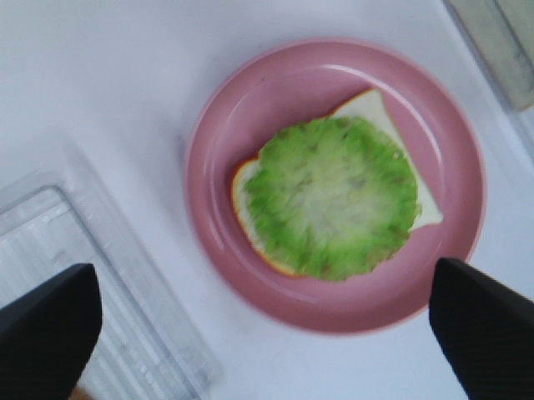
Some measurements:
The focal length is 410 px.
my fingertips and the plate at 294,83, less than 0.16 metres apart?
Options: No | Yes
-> No
